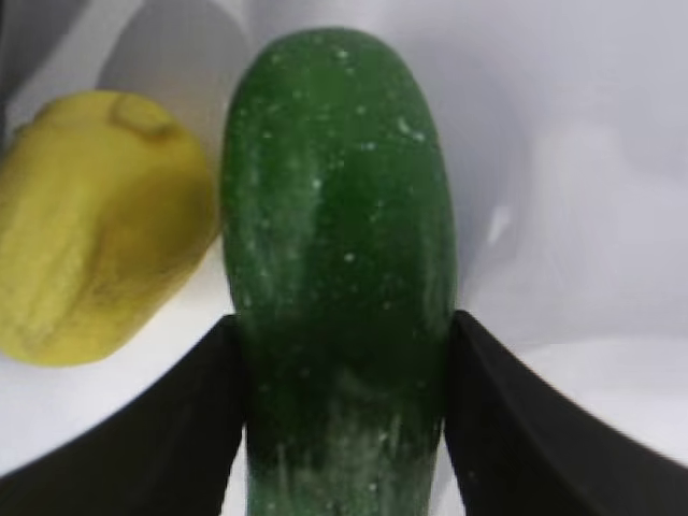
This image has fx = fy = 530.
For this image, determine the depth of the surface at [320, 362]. 0.096 m
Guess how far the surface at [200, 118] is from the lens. 0.153 m
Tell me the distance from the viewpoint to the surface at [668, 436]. 0.135 m
